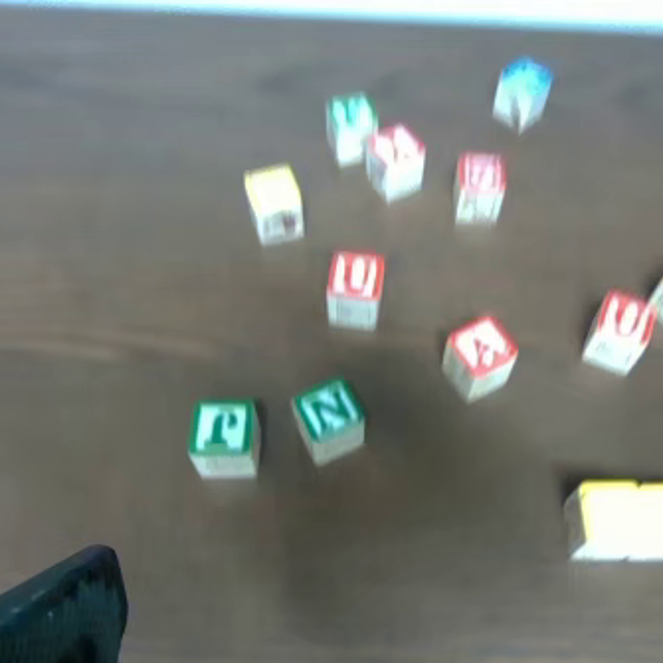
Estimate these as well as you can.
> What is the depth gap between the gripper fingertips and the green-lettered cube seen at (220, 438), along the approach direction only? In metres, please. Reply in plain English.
The green-lettered cube seen at (220, 438) lies ahead of the gripper tips, along the gripper axis, by 0.20 m.
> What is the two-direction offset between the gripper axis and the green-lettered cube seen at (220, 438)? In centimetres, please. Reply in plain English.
The in-plane displacement from the gripper axis to the green-lettered cube seen at (220, 438) amounts to 9 cm to the left and 10 cm down.
